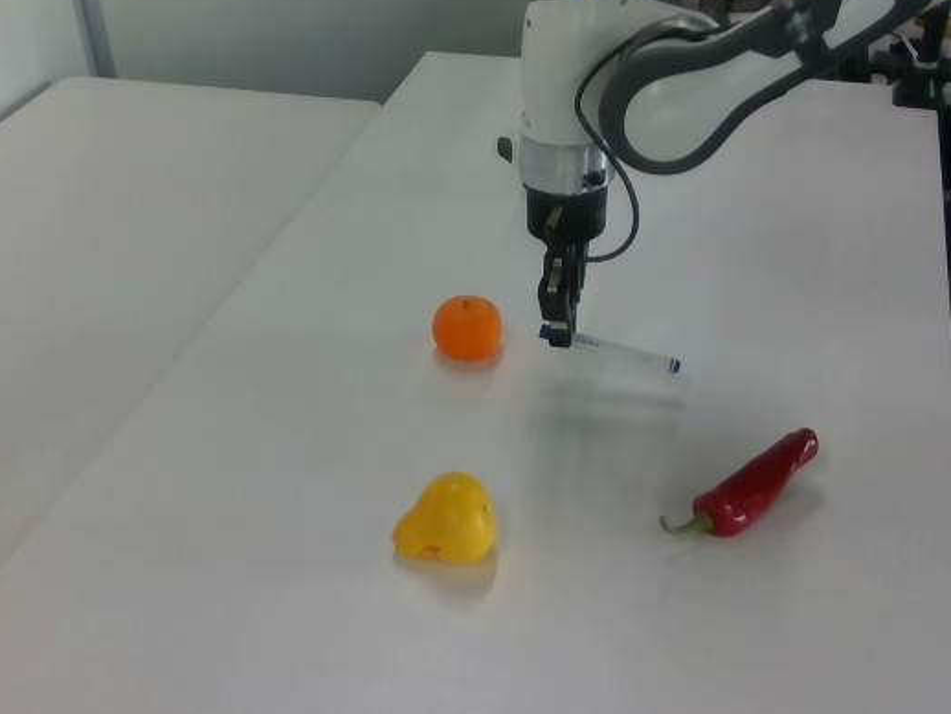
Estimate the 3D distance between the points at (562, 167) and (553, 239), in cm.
7.6
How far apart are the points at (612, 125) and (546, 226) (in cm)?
16.5
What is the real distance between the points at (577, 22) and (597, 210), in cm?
18.0
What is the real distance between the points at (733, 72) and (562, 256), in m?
0.256
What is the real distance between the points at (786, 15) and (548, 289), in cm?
32.3
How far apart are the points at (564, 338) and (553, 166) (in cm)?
19.6
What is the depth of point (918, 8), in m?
0.810
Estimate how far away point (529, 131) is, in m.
1.001
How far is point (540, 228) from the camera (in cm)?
104.7
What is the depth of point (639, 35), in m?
0.936
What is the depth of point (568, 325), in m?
1.116
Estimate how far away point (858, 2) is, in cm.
80.8
